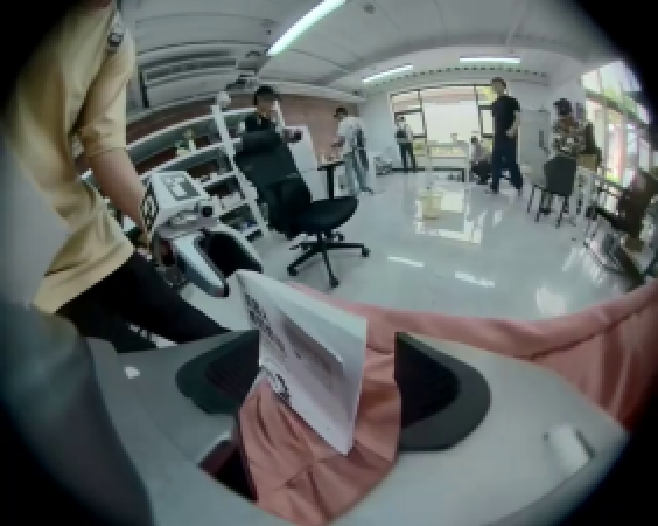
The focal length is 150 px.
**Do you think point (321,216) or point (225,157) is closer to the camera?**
point (321,216)

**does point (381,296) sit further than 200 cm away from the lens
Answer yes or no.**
no

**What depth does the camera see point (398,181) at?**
approx. 312.5 cm

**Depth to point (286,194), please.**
approx. 108.2 cm

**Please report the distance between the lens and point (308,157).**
approx. 261.4 cm

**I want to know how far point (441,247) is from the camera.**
approx. 105.2 cm

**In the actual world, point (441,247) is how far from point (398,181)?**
approx. 274.4 cm

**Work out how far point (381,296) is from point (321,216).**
approx. 60.6 cm

